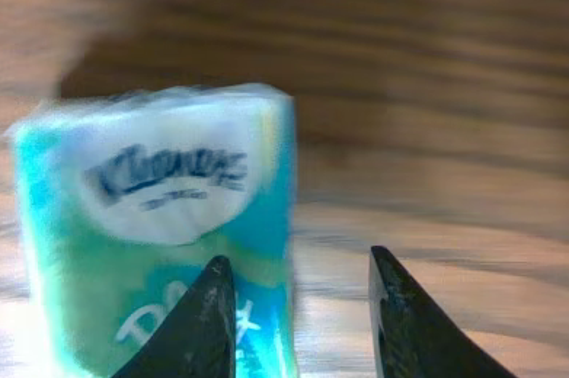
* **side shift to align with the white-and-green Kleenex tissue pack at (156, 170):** 0.9 inches to the left
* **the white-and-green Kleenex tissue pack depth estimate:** 3.3 inches
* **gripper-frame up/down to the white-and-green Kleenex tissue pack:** 1.1 inches up
